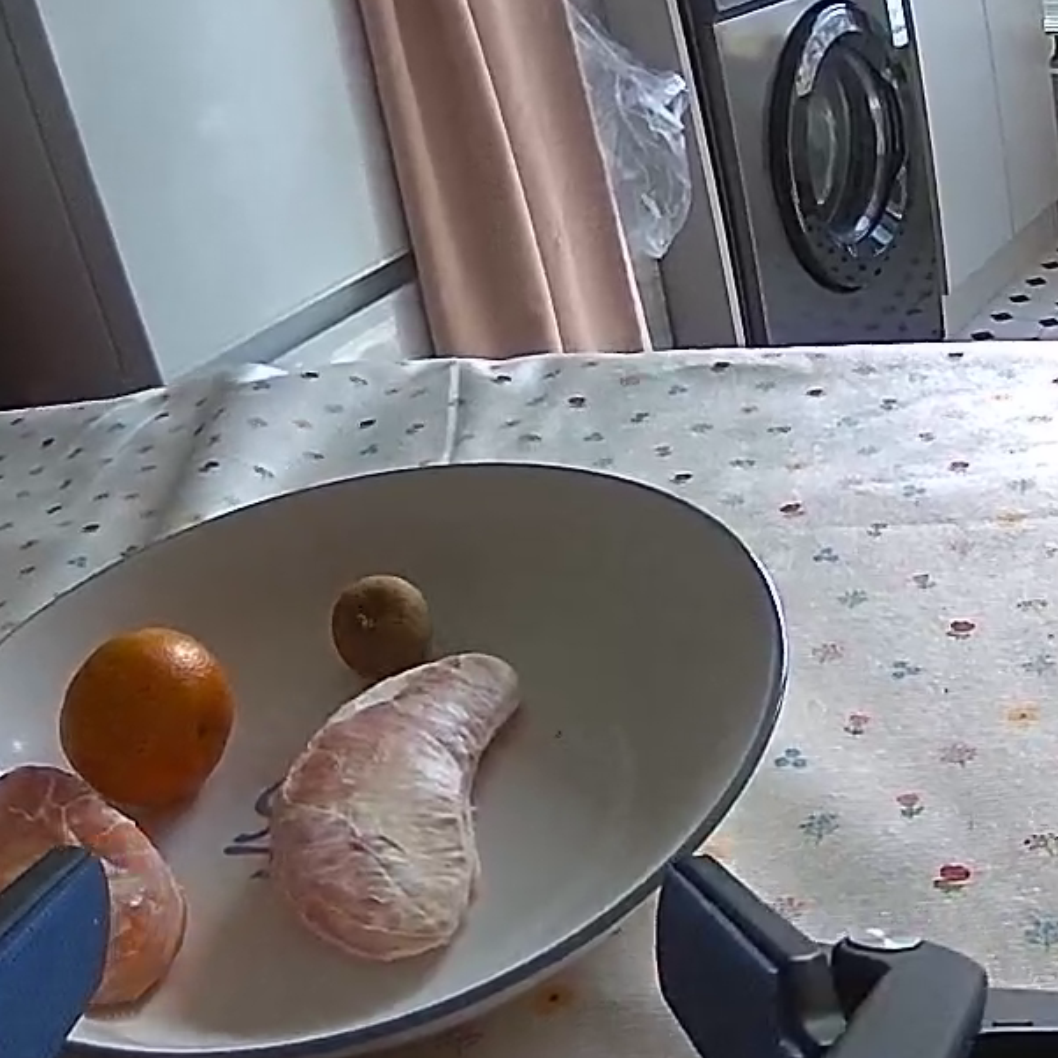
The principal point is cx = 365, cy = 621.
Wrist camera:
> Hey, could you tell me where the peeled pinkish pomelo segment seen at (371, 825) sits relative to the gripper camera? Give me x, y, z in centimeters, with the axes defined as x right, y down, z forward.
(-0.1, 5.4, 26.8)
